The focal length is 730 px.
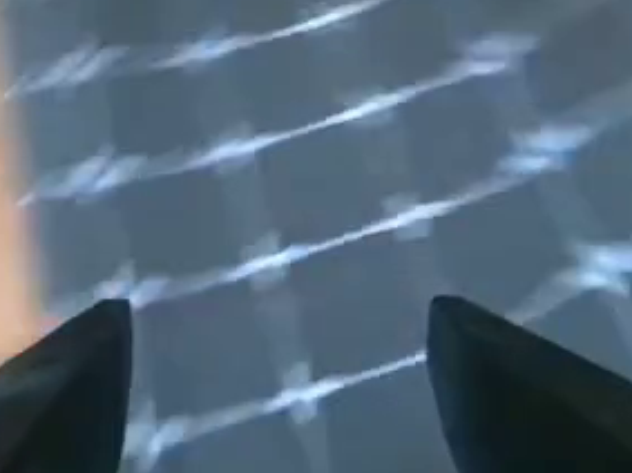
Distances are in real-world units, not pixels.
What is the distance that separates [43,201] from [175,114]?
0.042 meters

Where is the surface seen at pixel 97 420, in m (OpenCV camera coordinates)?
(-0.025, 0.021, 0.081)

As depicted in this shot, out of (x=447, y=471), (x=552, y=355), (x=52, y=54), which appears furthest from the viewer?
(x=52, y=54)

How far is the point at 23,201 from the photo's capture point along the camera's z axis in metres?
0.182

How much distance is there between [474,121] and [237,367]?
0.086 metres

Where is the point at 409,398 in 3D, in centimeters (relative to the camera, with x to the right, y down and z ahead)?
(2.0, 3.5, 16.3)

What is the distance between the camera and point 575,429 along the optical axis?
76 millimetres

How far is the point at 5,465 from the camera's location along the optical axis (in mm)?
57

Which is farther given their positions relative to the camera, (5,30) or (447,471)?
(5,30)

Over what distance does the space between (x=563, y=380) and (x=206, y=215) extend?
115mm

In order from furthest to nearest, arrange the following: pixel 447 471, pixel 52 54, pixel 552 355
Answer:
pixel 52 54
pixel 447 471
pixel 552 355

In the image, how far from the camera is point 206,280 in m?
0.174

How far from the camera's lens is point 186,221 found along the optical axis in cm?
18.0

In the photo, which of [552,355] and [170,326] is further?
[170,326]

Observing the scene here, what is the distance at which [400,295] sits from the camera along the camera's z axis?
0.565 ft

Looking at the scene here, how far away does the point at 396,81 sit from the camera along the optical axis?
0.195 m

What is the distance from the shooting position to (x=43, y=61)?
0.199m

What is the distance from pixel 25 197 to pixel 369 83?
0.096m

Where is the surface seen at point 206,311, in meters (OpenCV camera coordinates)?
(-0.027, 0.018, 0.171)

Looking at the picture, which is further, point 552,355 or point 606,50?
point 606,50

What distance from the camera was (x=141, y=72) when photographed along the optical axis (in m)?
0.197

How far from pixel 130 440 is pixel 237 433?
24 millimetres

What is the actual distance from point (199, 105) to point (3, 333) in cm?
7.8
